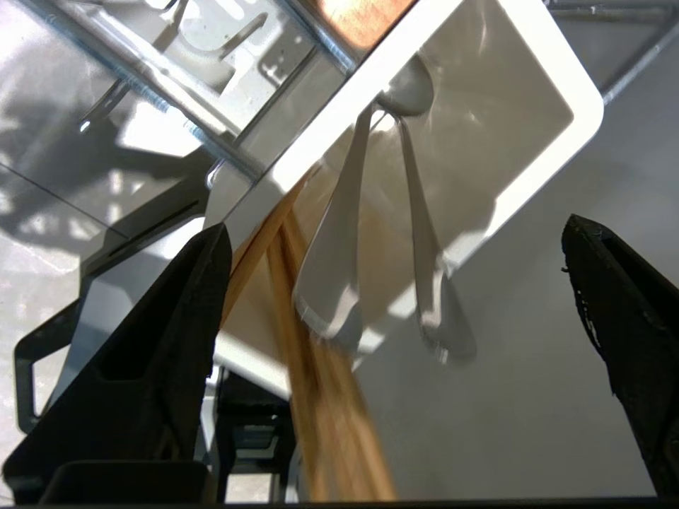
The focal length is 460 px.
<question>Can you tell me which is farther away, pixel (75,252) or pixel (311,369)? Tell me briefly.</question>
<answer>Pixel (75,252) is further.</answer>
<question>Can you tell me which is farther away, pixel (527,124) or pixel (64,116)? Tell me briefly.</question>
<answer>Pixel (64,116) is further.</answer>
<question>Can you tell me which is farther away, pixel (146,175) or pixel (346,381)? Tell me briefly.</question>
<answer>Pixel (146,175) is further.</answer>
